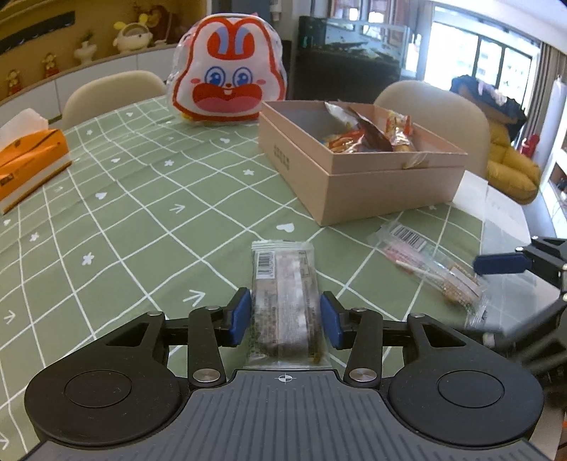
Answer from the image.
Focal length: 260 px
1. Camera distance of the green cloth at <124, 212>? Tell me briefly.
Depth: 24.8 centimetres.
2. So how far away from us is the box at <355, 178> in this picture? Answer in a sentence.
It's roughly 22.5 centimetres from the lens.
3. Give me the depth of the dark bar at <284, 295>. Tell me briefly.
About 13.9 centimetres from the camera.
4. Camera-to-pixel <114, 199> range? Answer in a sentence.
The depth is 26.7 centimetres.
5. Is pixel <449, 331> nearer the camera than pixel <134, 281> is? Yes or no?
Yes
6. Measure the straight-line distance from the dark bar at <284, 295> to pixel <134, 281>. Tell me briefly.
Approximately 12.5 centimetres.
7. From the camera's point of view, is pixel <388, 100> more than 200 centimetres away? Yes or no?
No
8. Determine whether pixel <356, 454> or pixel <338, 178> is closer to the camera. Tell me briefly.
Looks like pixel <356, 454>.
